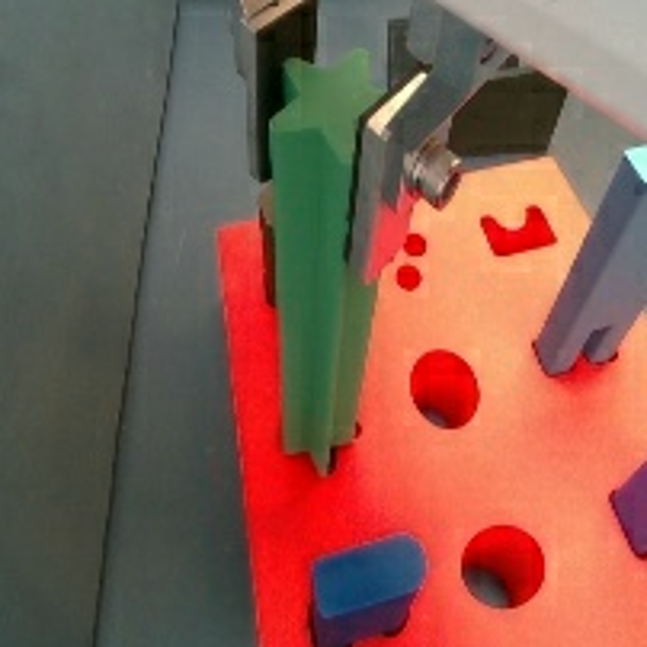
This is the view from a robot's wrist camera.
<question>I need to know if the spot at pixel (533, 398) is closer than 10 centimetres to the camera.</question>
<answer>no</answer>
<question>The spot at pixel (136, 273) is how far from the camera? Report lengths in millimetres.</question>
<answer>349 millimetres</answer>
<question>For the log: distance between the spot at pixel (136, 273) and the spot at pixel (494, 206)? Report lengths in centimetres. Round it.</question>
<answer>24 centimetres</answer>
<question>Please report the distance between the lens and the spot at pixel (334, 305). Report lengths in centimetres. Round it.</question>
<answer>17 centimetres</answer>
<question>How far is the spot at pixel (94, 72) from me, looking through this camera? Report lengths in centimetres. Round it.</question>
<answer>38 centimetres</answer>
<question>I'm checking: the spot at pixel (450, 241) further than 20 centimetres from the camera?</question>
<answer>yes</answer>
